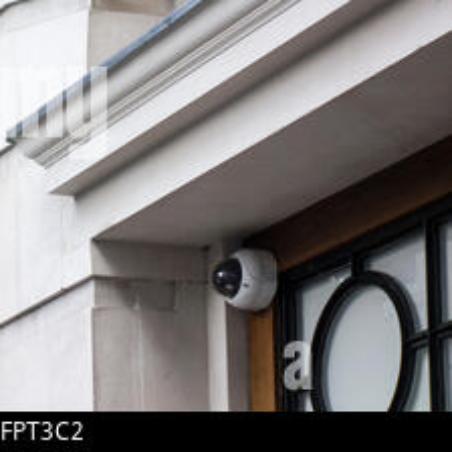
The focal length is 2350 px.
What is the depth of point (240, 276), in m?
8.961
